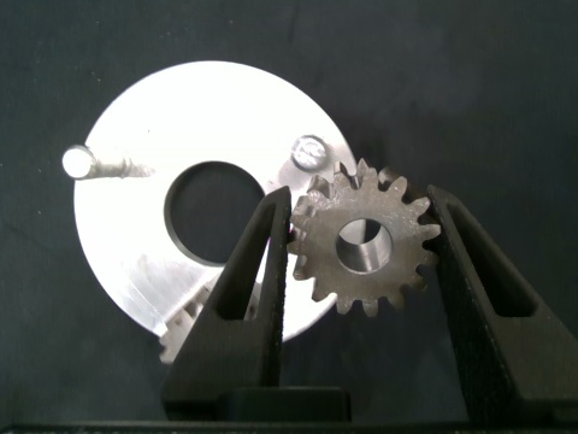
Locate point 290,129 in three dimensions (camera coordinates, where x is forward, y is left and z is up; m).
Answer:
(0.180, -0.001, 0.040)

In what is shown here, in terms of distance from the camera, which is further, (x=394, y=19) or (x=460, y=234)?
(x=394, y=19)

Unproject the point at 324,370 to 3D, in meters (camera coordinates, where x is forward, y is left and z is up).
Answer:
(0.202, -0.019, -0.080)

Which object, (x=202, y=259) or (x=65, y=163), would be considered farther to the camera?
(x=202, y=259)

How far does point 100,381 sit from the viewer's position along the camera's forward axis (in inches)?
8.62

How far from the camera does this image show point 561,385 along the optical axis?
6.0cm

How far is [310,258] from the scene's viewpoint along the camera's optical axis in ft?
0.35

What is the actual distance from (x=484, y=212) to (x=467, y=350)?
11.4 cm

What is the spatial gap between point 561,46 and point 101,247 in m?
0.23

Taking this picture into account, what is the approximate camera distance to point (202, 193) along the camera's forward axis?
0.19 metres

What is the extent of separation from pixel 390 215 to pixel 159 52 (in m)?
0.14

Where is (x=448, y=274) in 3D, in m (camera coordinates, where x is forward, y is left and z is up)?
(0.094, -0.039, -0.014)

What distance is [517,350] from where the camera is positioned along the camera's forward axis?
66 mm

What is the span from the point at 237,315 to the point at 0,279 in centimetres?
19.4

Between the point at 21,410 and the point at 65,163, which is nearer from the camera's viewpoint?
the point at 65,163

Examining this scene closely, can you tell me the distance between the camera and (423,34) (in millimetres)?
170

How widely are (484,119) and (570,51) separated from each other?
1.83 inches

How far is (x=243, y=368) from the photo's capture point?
6.7 cm

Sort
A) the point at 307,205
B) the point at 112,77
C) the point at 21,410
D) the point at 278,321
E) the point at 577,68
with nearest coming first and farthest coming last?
the point at 278,321 → the point at 307,205 → the point at 577,68 → the point at 112,77 → the point at 21,410

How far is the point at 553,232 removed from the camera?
17.5 centimetres

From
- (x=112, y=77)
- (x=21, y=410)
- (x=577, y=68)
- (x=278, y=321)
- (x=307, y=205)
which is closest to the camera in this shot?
(x=278, y=321)

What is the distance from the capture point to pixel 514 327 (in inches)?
2.77

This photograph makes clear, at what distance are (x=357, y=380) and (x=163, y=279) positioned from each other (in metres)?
0.11
